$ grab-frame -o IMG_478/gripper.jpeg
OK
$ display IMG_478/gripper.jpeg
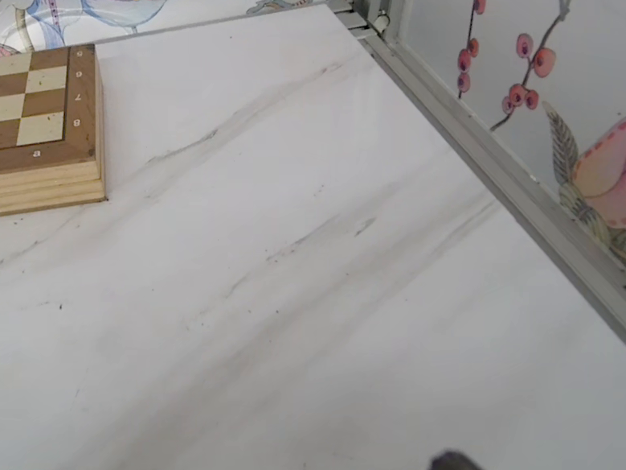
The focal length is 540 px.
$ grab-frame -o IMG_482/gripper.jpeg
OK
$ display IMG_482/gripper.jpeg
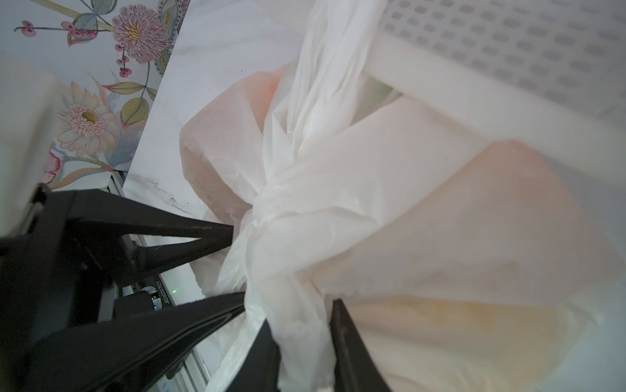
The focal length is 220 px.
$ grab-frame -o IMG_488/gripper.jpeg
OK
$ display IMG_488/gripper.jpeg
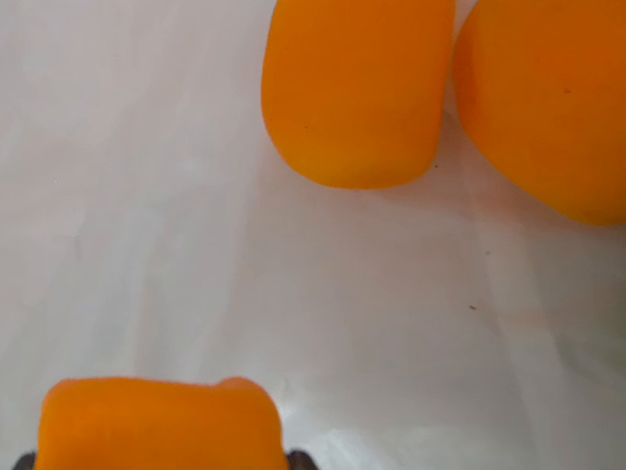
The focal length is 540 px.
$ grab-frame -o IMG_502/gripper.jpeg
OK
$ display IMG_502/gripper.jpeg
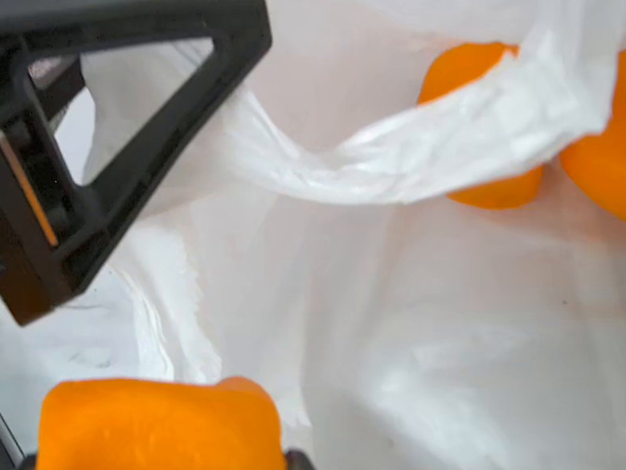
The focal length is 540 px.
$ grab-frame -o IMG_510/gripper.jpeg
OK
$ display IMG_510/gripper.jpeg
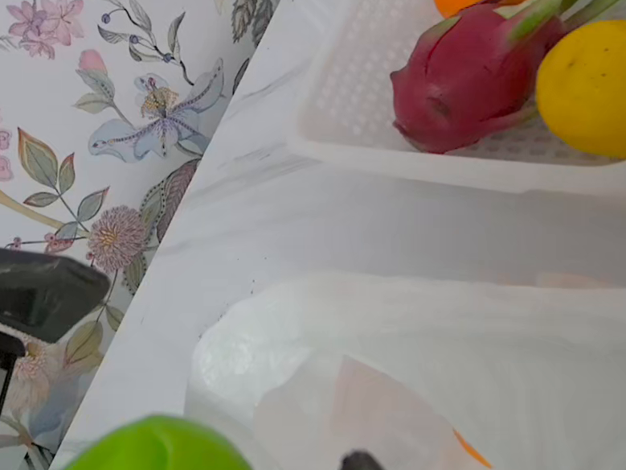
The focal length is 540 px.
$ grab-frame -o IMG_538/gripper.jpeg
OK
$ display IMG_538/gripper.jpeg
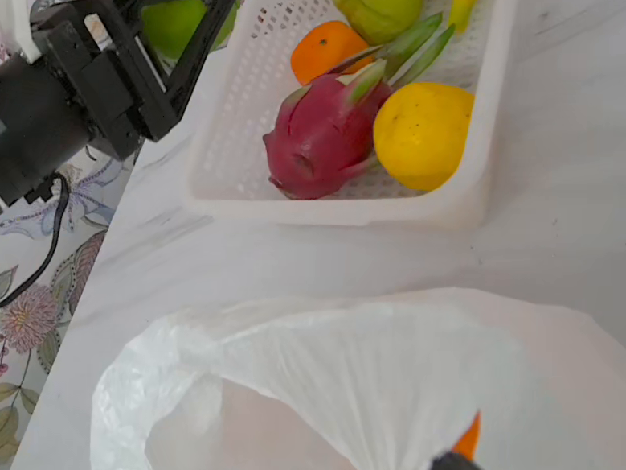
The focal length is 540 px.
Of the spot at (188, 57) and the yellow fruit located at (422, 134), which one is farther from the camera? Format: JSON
{"value": "yellow fruit located at (422, 134)"}
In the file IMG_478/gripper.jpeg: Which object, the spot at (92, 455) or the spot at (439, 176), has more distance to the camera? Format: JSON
{"value": "spot at (439, 176)"}
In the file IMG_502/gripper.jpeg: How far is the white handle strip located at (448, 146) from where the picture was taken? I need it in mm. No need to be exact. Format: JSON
{"value_mm": 129}
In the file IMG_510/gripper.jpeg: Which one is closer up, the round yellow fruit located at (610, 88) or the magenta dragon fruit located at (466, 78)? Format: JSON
{"value": "round yellow fruit"}
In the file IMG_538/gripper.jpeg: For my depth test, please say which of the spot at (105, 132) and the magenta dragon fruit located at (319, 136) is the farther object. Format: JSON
{"value": "magenta dragon fruit located at (319, 136)"}
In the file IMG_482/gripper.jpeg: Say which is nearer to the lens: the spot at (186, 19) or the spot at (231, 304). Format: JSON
{"value": "spot at (231, 304)"}
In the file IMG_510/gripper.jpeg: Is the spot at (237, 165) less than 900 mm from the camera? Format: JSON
{"value": true}
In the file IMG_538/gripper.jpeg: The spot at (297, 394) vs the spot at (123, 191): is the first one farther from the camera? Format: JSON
{"value": false}
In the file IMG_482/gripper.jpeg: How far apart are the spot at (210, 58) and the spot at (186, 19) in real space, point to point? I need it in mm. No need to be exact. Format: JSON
{"value_mm": 113}
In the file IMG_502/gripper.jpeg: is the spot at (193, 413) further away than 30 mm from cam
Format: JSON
{"value": true}
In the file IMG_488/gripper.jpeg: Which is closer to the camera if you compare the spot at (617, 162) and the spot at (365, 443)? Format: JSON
{"value": "spot at (617, 162)"}
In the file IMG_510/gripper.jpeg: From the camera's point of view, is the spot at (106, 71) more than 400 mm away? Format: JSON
{"value": true}
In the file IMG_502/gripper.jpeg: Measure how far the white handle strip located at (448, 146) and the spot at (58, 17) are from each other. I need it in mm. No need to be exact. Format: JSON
{"value_mm": 86}
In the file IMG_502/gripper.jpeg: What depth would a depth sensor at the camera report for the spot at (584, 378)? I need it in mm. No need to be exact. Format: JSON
{"value_mm": 264}
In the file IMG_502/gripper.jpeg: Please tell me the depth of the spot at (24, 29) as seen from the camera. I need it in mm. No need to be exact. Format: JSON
{"value_mm": 89}
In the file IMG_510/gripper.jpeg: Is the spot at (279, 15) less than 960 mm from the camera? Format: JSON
{"value": true}
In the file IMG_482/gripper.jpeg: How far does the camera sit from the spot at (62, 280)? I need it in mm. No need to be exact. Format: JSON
{"value_mm": 91}
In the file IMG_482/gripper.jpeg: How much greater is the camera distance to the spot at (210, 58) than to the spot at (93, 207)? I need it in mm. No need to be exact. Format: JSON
{"value_mm": 231}
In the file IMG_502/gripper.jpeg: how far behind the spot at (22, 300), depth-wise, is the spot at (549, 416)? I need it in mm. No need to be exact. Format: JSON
{"value_mm": 153}
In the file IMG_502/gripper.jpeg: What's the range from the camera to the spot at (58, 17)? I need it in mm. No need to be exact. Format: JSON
{"value_mm": 93}
